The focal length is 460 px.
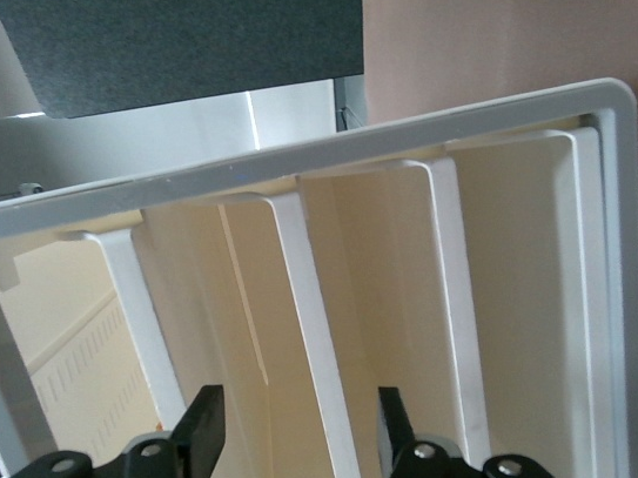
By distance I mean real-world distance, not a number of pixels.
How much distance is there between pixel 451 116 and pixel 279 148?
6.9cm

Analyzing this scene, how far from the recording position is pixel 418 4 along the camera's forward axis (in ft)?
1.34

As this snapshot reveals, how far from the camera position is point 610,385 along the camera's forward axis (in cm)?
22.0

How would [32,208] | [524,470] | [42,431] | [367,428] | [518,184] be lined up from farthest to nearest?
[367,428] > [518,184] > [42,431] > [32,208] > [524,470]

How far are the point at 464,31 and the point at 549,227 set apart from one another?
0.595 ft

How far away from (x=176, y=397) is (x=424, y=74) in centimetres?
35.6

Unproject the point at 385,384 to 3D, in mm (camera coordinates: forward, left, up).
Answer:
(279, -41, -90)

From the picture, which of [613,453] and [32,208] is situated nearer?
[32,208]

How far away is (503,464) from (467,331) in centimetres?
10.5

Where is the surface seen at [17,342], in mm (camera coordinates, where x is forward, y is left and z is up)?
(195, 130, -45)

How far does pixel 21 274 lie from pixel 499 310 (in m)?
0.25

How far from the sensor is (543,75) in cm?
25.9

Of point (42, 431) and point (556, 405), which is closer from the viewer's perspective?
point (42, 431)

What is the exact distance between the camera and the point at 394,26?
1.563ft

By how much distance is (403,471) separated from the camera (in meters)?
0.10

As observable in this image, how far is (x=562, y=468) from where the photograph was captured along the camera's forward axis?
10.46 inches

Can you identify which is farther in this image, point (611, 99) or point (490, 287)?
point (490, 287)

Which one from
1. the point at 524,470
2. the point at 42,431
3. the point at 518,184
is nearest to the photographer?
the point at 524,470

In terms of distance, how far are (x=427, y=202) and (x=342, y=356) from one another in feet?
0.40

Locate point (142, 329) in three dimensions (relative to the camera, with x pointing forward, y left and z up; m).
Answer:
(0.181, 0.070, -0.036)

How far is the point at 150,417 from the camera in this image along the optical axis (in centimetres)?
31.9

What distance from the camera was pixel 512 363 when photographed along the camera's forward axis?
0.28 metres

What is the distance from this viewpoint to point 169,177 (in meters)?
0.17
